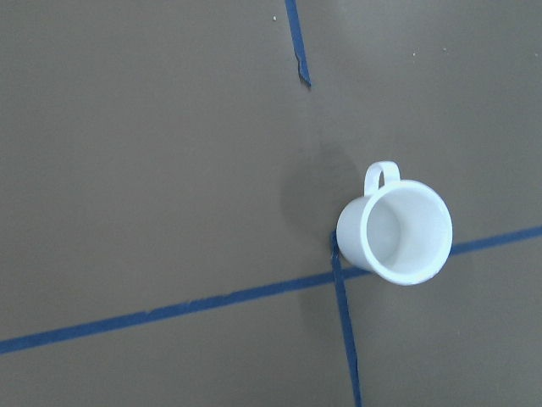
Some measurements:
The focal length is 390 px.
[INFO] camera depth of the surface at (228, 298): 338mm
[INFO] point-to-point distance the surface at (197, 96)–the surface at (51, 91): 119mm
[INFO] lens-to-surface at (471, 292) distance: 383mm
